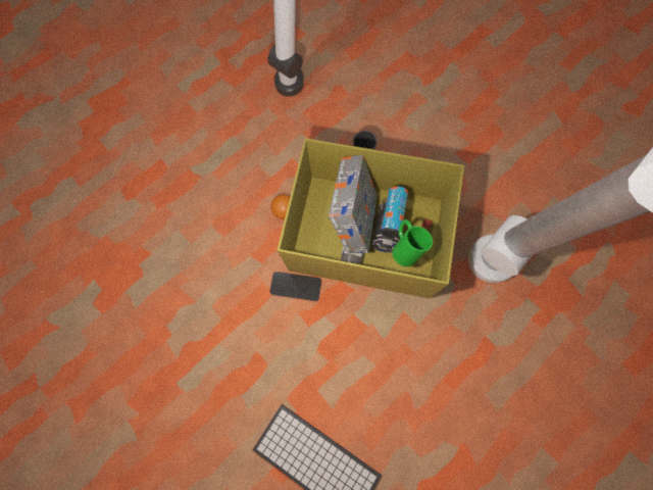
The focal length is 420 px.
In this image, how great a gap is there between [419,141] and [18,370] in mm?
1314

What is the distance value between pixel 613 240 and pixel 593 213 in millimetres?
619

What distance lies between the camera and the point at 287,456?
1.045 meters

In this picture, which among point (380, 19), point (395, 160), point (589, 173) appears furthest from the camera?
point (380, 19)

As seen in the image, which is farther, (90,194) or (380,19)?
(380,19)

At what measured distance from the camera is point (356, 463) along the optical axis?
103.5 centimetres

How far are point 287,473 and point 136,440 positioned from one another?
40.2 centimetres

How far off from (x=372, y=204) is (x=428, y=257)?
0.224m

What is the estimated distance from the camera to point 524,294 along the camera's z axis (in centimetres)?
114.9

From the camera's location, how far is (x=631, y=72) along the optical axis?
1.329m

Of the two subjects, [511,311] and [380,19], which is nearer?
[511,311]

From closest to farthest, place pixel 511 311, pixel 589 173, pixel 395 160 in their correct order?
pixel 395 160 → pixel 511 311 → pixel 589 173

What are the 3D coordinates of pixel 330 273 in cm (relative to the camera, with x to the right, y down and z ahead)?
(0.9, 7.4, 109.9)

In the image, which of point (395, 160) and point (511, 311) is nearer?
point (395, 160)

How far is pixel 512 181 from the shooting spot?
124.1 centimetres

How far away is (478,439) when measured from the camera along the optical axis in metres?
1.054

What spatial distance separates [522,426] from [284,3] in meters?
1.228

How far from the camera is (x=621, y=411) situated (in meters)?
1.061

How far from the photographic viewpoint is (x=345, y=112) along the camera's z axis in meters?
1.323

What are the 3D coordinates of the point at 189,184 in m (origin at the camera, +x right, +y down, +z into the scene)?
(-0.418, -0.185, 1.273)

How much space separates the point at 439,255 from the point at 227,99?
2.735ft

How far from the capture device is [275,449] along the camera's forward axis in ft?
3.437

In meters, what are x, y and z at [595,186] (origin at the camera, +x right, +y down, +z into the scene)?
(0.441, -0.096, 0.685)
